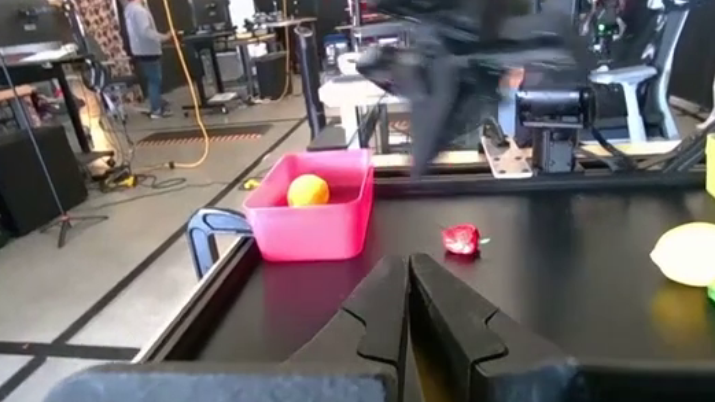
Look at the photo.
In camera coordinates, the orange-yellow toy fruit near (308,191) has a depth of 56.2 centimetres.
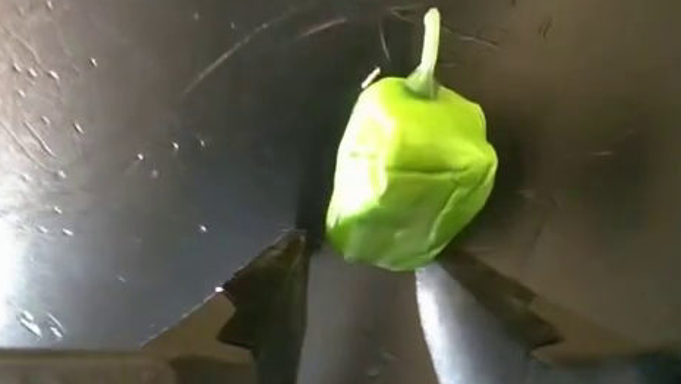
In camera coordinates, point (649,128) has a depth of 9.8 centimetres.
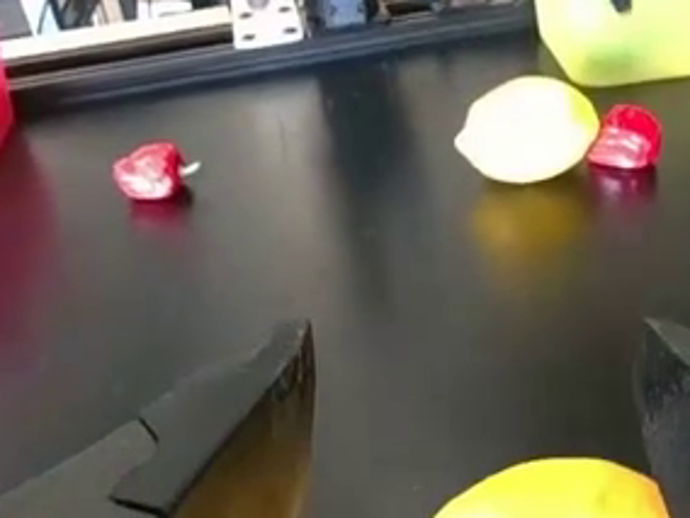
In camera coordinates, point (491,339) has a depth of 30.9 centimetres.
